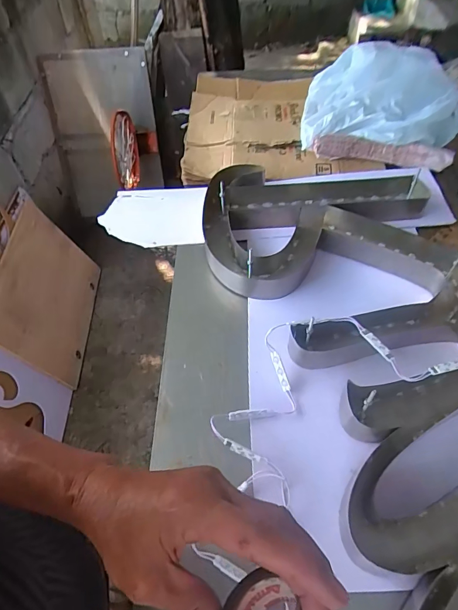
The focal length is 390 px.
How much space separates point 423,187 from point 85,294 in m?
1.350

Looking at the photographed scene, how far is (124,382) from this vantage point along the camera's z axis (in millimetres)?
1457

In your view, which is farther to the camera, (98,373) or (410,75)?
(98,373)

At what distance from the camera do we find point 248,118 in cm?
97.9

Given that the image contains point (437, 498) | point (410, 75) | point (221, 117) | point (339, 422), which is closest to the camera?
point (437, 498)

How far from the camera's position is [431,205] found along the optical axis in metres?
0.779

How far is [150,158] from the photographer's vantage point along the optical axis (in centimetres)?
185.9

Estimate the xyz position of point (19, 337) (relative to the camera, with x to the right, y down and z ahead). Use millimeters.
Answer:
(-676, 105, 1279)

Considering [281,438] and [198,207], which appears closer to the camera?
[281,438]

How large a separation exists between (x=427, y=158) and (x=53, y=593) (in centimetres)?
99.0

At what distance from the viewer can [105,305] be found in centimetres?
167.7

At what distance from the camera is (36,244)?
1.601m

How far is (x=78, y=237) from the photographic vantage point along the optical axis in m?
1.914

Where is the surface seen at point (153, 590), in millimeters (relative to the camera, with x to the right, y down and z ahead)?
(-42, 160, 219)

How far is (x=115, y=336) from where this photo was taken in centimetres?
158.8

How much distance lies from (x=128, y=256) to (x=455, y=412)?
1.611m

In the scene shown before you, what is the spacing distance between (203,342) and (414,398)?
327mm

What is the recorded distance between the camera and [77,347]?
1.526 meters

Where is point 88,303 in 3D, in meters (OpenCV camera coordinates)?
(-0.590, -0.006, 1.667)

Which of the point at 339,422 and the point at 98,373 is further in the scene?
the point at 98,373

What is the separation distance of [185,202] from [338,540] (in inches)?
28.29

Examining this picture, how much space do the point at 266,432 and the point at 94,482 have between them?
318 mm

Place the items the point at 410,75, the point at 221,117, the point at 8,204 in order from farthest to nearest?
the point at 8,204 → the point at 221,117 → the point at 410,75
